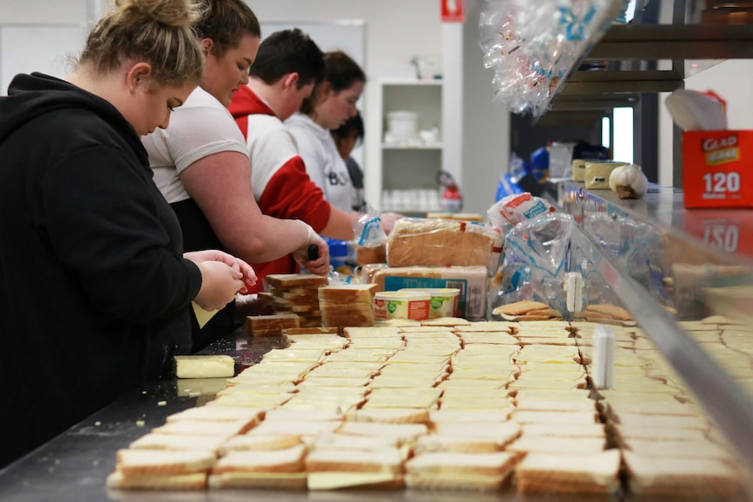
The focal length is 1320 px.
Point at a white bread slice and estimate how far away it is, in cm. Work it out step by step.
Pixel: (678, 449)
Endpoints: (625, 445), (731, 453)
Span in pixels = √((731 - 625)² + (453 - 445)²) = 106 px
Actual span ≈ 11.6 cm
Depth = focal length · actual span / span in pixels = 1320 · 11.6 / 106 = 144.5 cm
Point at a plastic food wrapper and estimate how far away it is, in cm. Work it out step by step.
Pixel: (438, 280)
Endpoints: (363, 270), (486, 292)
Span in pixels = √((486 - 363)² + (292 - 270)²) = 125 px
Actual span ≈ 24.2 cm
Depth = focal length · actual span / span in pixels = 1320 · 24.2 / 125 = 255.6 cm
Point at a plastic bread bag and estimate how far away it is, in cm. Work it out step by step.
Pixel: (444, 244)
Endpoints: (387, 242), (501, 245)
Span in pixels = √((501 - 387)² + (245 - 242)²) = 114 px
Actual span ≈ 23.2 cm
Depth = focal length · actual span / span in pixels = 1320 · 23.2 / 114 = 268.6 cm
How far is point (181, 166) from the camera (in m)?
2.300
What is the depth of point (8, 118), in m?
1.869
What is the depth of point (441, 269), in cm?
259.5
